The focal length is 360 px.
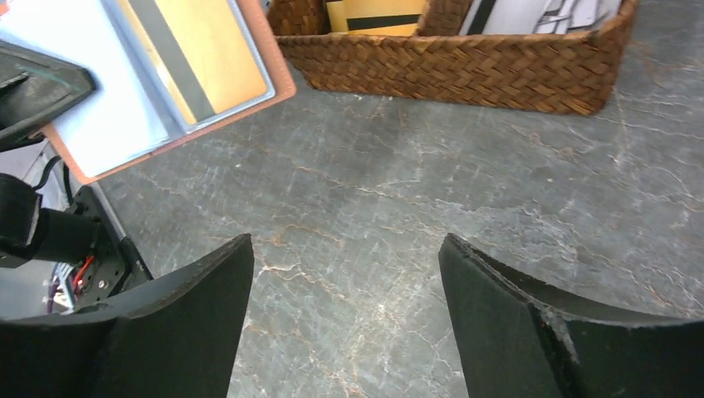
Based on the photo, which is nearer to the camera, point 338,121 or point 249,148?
point 338,121

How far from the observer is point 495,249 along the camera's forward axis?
24.1 cm

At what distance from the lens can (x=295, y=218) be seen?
1.078 ft

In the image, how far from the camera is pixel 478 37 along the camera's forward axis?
0.666 ft

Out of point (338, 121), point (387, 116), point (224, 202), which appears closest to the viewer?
point (387, 116)

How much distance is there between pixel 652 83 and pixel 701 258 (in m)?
0.110

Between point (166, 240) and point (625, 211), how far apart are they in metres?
0.423

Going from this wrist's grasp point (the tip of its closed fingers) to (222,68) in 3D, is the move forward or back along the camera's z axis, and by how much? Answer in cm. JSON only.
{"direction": "forward", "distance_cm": 6.0}

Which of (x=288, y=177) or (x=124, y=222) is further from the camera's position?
(x=124, y=222)

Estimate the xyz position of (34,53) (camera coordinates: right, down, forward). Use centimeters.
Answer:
(-17.5, -8.1, 19.7)

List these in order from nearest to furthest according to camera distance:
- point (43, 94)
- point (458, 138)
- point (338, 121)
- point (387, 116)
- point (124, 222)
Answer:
point (43, 94) < point (458, 138) < point (387, 116) < point (338, 121) < point (124, 222)

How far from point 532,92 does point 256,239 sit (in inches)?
10.19

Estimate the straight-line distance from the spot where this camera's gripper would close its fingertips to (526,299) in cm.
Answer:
8.0

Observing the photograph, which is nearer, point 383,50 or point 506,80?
point 506,80

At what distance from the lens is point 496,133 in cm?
26.2

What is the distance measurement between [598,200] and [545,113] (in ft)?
0.229

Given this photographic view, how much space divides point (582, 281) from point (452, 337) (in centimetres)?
8.7

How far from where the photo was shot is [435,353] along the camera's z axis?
0.785 ft

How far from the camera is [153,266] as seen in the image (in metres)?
0.405

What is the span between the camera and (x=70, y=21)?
0.190 m

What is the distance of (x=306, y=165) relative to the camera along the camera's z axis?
13.40 inches

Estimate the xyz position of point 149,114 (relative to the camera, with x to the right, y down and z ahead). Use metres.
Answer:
(-0.116, -0.049, 0.206)

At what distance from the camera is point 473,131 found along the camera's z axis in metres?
0.271

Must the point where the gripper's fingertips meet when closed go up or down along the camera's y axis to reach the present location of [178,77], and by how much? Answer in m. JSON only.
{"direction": "up", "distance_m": 0.088}

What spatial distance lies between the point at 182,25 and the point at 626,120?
10.79 inches

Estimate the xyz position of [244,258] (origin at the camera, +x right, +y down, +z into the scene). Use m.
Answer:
(-0.039, 0.022, 0.134)

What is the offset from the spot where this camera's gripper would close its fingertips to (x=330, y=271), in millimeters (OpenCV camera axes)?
(-14, 42, 146)
